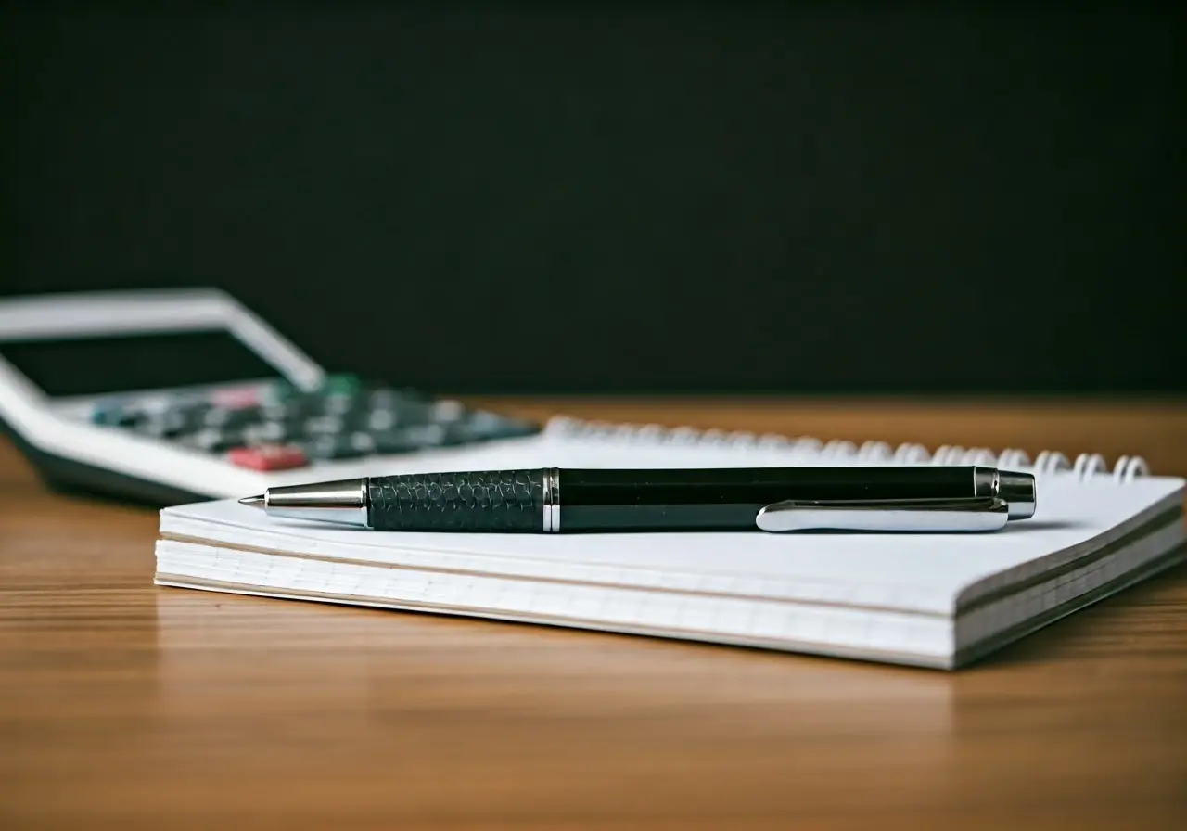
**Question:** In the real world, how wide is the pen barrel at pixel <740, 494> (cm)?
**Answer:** 1.1 cm

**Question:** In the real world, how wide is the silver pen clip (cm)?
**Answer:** 0.5 cm

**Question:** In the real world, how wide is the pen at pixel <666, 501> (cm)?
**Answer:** 1.0 cm

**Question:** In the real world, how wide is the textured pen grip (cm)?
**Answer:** 1.0 cm

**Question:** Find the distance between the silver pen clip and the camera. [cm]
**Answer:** 41.2 cm

